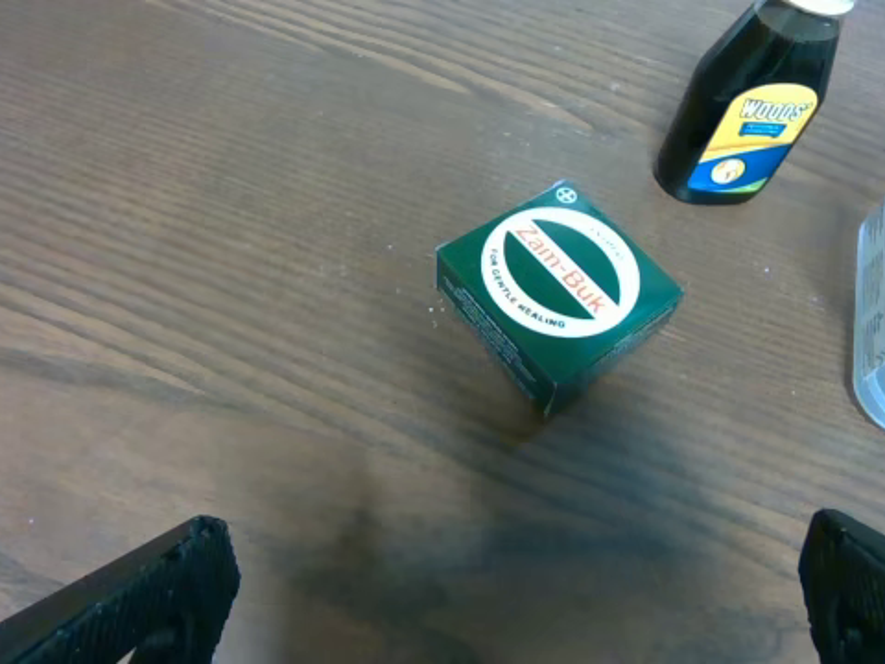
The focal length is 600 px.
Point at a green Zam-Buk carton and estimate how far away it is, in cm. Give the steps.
Position in the image: (559, 303)
Endpoints: (496, 217), (617, 357)
Span in pixels = √((617 − 496)² + (357 − 217)²) = 185 px
Physical span ≈ 6.6 cm
Distance from the camera = focal length × physical span ÷ span in pixels = 600 × 6.6 ÷ 185 = 21.4 cm
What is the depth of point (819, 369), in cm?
23.3
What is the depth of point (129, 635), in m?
0.072
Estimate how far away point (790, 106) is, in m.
0.227
